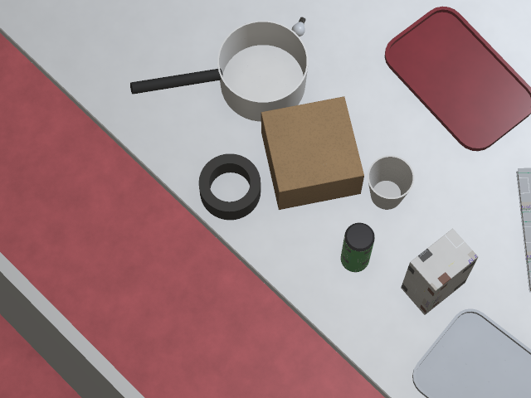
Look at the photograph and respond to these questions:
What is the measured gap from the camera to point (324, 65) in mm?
2519

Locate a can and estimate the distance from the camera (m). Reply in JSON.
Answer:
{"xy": [357, 247], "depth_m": 2.251}

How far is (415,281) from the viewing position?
2261 millimetres

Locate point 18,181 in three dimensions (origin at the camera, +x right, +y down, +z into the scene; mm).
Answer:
(-594, -43, 3114)

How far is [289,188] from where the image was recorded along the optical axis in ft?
7.637

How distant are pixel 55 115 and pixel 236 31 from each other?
86.8cm

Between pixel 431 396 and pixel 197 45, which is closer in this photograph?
pixel 431 396

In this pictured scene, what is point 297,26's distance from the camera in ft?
8.267

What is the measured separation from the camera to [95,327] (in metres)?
2.990

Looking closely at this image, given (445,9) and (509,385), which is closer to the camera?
(509,385)

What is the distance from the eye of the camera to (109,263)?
9.984ft

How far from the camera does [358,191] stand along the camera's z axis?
2414 mm

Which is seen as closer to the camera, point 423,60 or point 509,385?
point 509,385

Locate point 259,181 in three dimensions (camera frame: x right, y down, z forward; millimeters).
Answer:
(-11, -33, 2385)

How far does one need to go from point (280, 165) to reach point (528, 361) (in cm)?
56.6

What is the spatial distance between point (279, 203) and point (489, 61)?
0.512 m

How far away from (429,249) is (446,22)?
1.796 feet

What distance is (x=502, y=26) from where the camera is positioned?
2.548 meters
